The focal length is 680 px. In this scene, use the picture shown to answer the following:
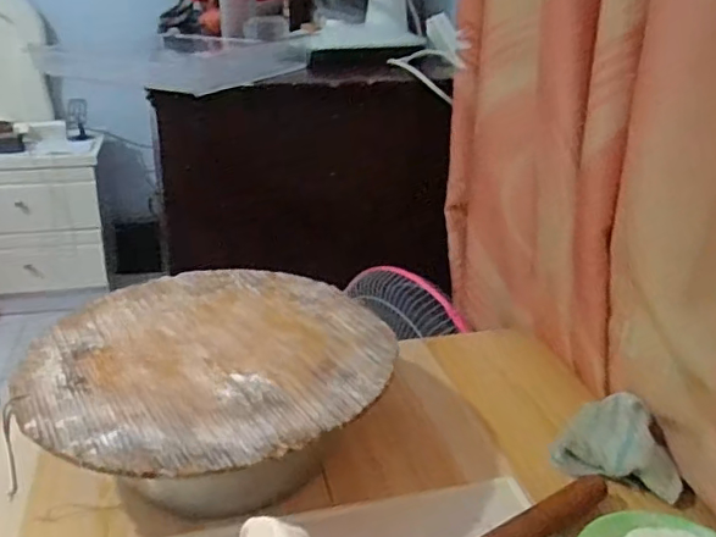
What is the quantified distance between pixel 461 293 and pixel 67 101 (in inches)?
62.81

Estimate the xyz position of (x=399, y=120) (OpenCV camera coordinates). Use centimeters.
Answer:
(7.7, -27.9, 128.6)

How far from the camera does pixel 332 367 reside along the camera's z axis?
25.68 inches

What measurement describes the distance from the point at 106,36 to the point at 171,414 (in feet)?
6.12

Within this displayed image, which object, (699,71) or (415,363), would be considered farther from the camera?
(415,363)

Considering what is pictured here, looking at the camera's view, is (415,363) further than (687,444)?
Yes

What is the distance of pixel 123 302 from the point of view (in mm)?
778

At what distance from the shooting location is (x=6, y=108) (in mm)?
2141

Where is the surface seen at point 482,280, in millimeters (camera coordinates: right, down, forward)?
(194, 18, 1082)

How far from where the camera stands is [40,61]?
7.000ft

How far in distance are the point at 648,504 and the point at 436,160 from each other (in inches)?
28.83

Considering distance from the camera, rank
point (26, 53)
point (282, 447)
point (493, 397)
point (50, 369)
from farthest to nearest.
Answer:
point (26, 53)
point (493, 397)
point (50, 369)
point (282, 447)

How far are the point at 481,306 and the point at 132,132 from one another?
5.079 ft

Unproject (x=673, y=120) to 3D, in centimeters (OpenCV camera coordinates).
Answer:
(28.3, -13.3, 62.1)

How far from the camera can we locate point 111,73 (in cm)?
215.0

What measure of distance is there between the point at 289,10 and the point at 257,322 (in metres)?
1.12

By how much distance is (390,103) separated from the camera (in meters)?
1.29

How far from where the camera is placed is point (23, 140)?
1971 millimetres

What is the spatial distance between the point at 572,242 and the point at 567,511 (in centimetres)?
31.3

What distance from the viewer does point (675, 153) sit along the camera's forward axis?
0.62 metres

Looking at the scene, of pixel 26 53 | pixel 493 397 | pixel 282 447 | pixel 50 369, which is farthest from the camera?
pixel 26 53

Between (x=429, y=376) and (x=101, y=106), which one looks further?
(x=101, y=106)
